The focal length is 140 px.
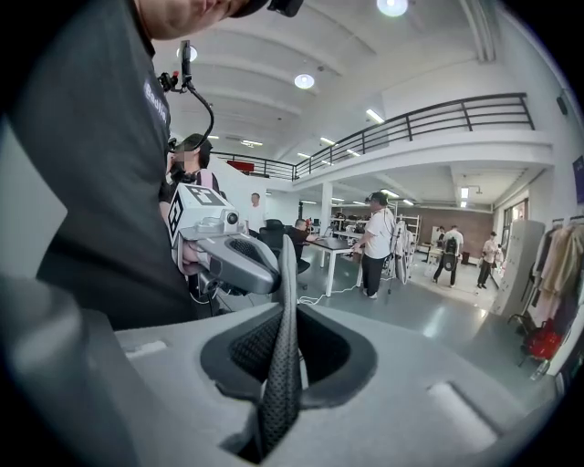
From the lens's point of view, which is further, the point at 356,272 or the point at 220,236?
the point at 356,272

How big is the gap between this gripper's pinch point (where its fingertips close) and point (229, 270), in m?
0.068

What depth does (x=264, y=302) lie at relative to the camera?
1.663 meters

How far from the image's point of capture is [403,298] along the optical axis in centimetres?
175.4

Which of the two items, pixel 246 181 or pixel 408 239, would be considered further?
pixel 246 181

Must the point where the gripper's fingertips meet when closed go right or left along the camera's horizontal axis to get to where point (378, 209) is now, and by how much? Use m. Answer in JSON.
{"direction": "right", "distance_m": 1.169}

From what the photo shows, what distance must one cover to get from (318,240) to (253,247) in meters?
2.216

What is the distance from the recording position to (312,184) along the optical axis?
16.068 ft

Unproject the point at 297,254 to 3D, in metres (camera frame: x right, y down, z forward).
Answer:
(0.075, 0.325, 2.139)

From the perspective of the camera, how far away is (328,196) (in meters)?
4.284

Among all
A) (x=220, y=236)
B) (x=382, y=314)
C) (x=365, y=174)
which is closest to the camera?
(x=220, y=236)

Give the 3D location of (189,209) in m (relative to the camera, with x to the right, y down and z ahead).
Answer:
(-0.125, -0.029, 0.142)

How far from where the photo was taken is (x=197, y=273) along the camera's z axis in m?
0.167

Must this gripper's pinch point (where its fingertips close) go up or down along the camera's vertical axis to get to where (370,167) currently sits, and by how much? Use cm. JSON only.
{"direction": "up", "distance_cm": 161.6}

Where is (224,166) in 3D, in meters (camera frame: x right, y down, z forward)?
(-1.900, -1.868, 3.393)

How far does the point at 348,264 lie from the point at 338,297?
6.111 ft

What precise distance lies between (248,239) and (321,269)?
2995 millimetres

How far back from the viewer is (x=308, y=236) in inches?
91.88

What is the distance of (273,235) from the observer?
1.999 m

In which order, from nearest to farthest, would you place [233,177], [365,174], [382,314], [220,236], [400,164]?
1. [220,236]
2. [382,314]
3. [400,164]
4. [365,174]
5. [233,177]

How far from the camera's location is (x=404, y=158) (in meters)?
2.087

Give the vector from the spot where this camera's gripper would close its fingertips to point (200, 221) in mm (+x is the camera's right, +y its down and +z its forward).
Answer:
(-115, -69, 55)

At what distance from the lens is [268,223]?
2.082 metres

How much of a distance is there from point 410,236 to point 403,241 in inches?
63.21

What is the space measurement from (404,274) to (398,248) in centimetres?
45.3

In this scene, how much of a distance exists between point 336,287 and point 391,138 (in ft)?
11.537

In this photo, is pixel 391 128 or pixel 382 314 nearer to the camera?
pixel 382 314
